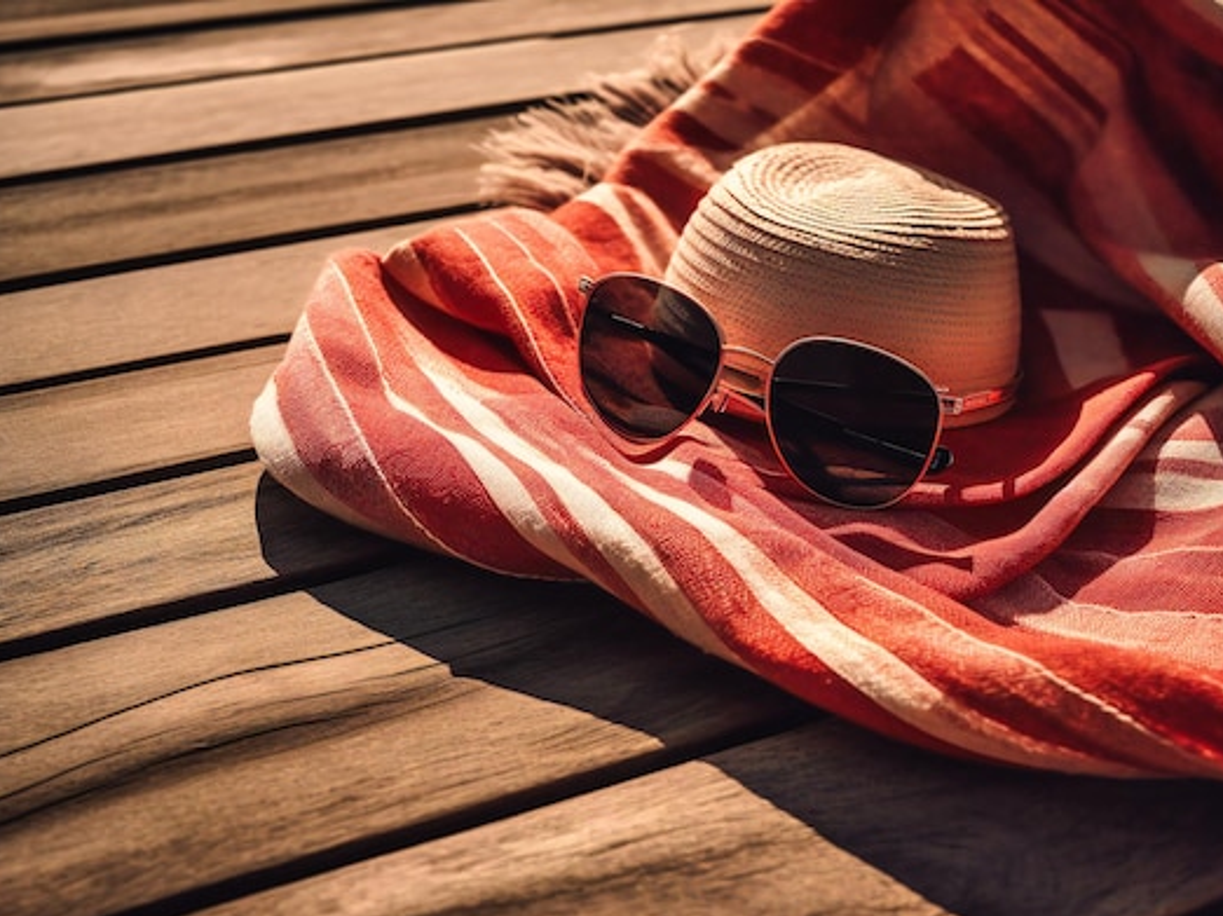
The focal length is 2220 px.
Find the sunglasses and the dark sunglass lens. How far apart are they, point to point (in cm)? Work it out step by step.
Sunglasses: pixel (800, 392), depth ≈ 80.3 cm
Dark sunglass lens: pixel (851, 420), depth ≈ 80.3 cm
Difference across the image ≈ 2.1 cm
Depth difference = 80.3 − 80.3 = 0.0 cm
Total distance = √(difference across the image² + depth difference²) = √(2.1² + 0.0²) = 2.1 cm
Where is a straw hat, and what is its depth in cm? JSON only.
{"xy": [858, 265], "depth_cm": 81.2}
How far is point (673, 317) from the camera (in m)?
0.832
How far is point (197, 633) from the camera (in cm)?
75.6
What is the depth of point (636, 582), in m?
0.738
